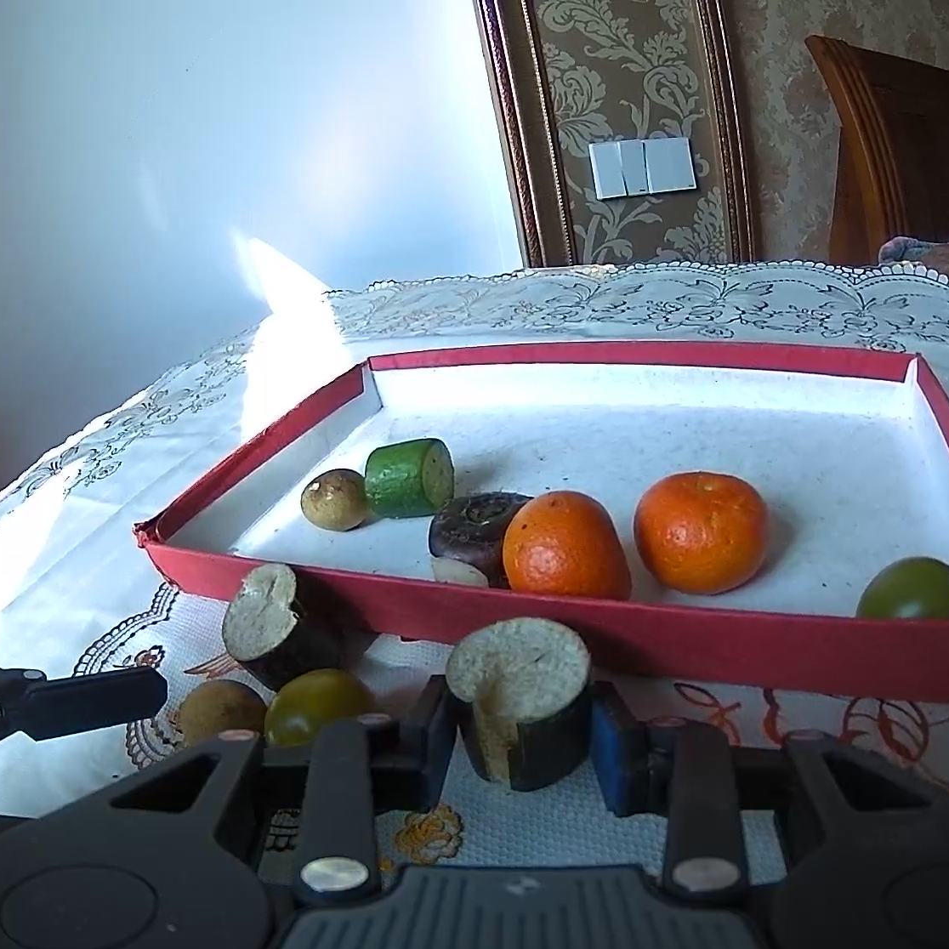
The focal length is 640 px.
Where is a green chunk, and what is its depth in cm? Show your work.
Pixel: (409, 477)
Opposite edges: (365, 478), (453, 478)
Size in pixels = 453 - 365 = 88 px
Real size: about 3.8 cm
Distance from the camera = focal length * real size / size in pixels = 640 * 3.8 / 88 = 27.6 cm
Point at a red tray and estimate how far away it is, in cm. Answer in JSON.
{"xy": [853, 443], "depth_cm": 25.7}
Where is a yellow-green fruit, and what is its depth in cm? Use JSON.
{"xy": [324, 696], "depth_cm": 15.4}
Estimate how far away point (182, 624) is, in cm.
23.8
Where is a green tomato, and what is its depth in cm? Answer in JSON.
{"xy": [914, 585], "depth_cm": 14.5}
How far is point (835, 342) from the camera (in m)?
0.365
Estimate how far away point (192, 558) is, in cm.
21.9
